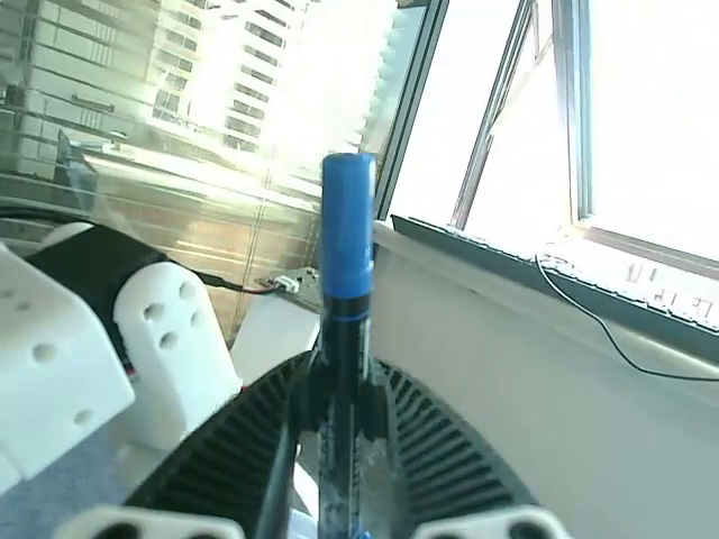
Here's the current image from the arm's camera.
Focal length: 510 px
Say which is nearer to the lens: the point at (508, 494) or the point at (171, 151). point at (508, 494)
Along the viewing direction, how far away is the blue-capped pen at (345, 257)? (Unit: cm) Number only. 10.1
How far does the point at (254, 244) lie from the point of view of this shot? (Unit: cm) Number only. 72.7
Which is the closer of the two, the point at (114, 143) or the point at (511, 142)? point at (114, 143)
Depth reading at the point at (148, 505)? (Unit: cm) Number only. 7.7
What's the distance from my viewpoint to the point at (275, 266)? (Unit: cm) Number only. 76.2
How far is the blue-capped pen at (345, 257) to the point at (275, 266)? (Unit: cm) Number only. 67.5
